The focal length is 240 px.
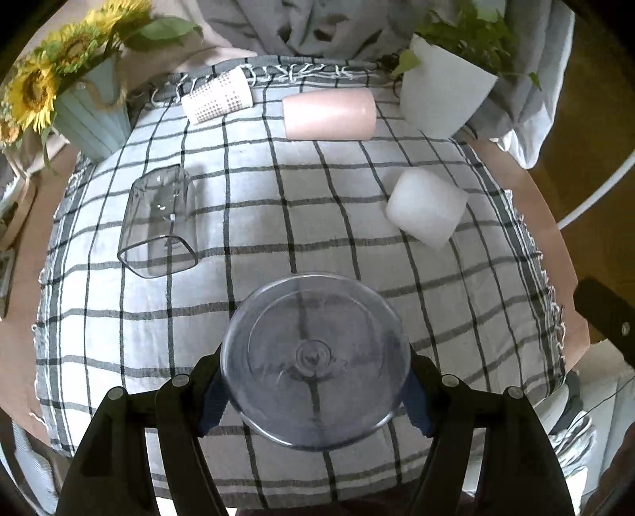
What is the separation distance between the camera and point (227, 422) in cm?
16.0

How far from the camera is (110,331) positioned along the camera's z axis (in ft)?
0.567

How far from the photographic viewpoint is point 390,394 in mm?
75

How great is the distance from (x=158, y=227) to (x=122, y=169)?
21.3 cm

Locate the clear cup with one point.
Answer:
(315,359)

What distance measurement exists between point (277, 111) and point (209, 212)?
7.71 inches

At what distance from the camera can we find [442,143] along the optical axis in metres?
0.314

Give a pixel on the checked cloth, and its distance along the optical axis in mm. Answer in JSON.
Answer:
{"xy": [278, 222], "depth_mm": 230}

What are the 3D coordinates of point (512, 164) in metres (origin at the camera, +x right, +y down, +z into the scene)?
(0.410, -0.218, 0.345)

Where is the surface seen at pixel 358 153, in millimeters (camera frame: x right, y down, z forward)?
(56, -147, 280)

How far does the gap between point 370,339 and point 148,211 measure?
190 millimetres

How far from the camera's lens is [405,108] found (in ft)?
1.036

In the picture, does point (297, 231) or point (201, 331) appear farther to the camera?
point (297, 231)

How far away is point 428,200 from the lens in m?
0.191

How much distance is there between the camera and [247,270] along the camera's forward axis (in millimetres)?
210

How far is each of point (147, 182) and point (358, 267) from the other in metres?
0.214

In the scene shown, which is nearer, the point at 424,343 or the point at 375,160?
the point at 424,343

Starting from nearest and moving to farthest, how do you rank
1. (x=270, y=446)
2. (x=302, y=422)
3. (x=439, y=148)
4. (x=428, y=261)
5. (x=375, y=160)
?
(x=302, y=422) → (x=270, y=446) → (x=428, y=261) → (x=375, y=160) → (x=439, y=148)

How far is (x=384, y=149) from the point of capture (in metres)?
0.289
